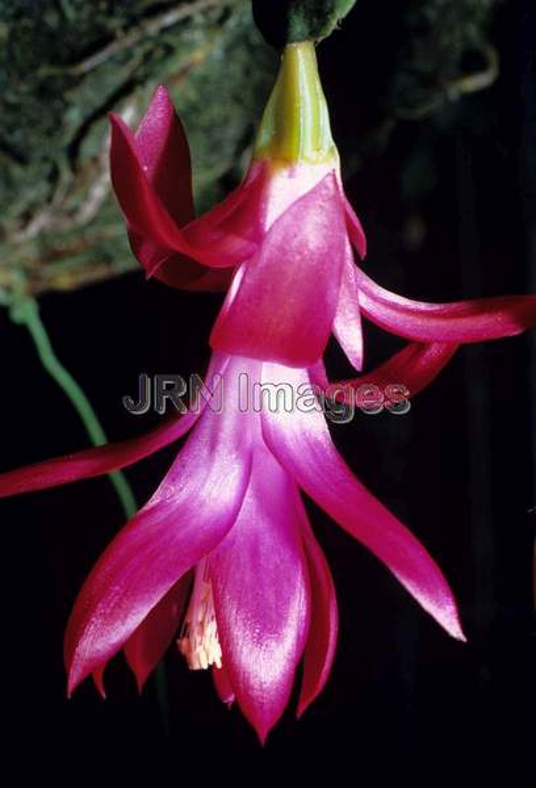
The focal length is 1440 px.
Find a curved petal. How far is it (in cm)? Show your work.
Location: (162, 537)
Edge pixels: (70, 690), (246, 414)
Span in the image = √((246 - 70)² + (690 - 414)²) = 327 px
Actual span ≈ 2.6 cm
Depth = focal length · actual span / span in the image = 1440 · 2.6 / 327 = 11.4 cm
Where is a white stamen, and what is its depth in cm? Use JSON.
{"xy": [201, 625], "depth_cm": 12.4}
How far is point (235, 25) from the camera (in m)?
0.181
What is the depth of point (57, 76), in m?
0.174
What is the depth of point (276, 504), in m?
0.119
